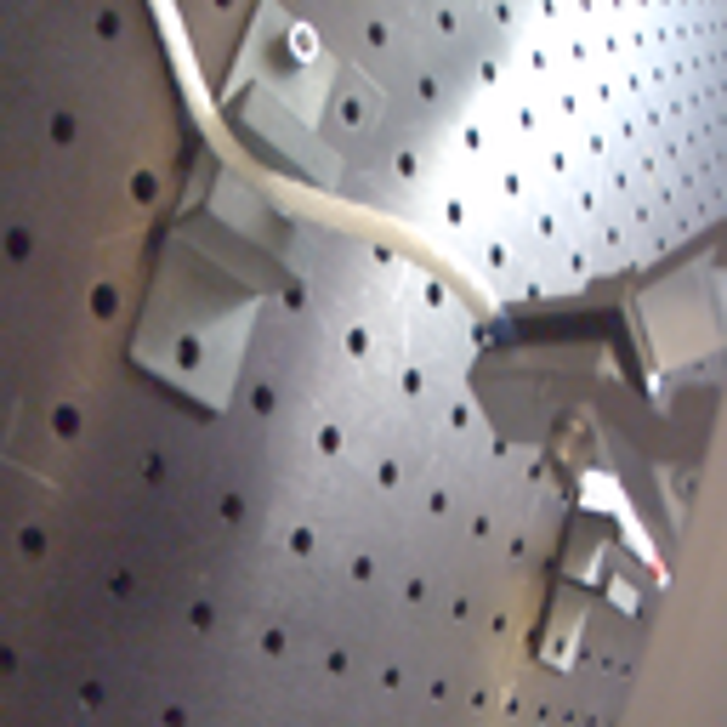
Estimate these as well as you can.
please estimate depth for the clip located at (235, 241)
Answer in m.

Approx. 0.134 m.

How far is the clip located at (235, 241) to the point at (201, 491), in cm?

Approx. 5.2 cm.

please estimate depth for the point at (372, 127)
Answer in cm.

Approx. 18.5 cm.

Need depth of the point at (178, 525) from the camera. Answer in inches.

Approx. 5.9 in.

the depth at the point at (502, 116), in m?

Approx. 0.222 m.

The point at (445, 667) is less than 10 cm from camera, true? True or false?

False.

